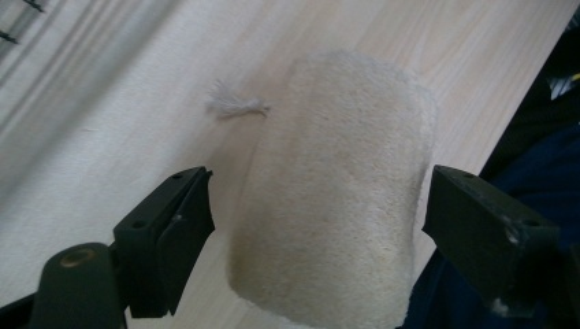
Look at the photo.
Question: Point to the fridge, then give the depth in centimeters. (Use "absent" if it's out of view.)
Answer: absent

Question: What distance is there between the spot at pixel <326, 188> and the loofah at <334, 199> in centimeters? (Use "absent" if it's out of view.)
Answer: The distance from the spot at pixel <326, 188> to the loofah at <334, 199> is 0.4cm.

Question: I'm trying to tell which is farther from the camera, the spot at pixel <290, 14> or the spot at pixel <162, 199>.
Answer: Between the spot at pixel <290, 14> and the spot at pixel <162, 199>, the object deeper in the scene is the spot at pixel <290, 14>.

